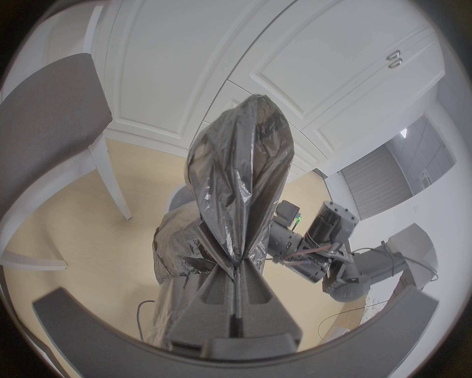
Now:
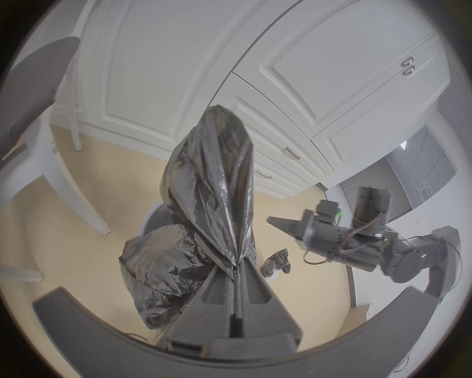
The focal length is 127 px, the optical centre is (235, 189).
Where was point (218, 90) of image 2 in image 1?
[217, 95]
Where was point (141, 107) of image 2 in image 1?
[152, 111]
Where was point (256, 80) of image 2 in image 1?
[248, 84]
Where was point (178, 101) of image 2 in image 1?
[183, 104]
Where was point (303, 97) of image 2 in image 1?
[290, 96]
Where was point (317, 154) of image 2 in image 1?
[308, 144]
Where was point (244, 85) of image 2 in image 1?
[239, 89]
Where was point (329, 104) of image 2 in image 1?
[315, 99]
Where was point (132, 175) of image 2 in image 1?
[146, 169]
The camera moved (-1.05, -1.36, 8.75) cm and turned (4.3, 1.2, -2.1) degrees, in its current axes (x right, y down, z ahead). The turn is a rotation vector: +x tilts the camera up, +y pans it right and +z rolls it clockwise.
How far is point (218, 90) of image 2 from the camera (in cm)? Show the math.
Match in image 1: (217, 95)
Lens distortion: too large to triangulate
Estimated depth: about 30.3 cm
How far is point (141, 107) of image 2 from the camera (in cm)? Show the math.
Match in image 1: (152, 111)
Lens distortion: too large to triangulate
Estimated depth: about 30.3 cm
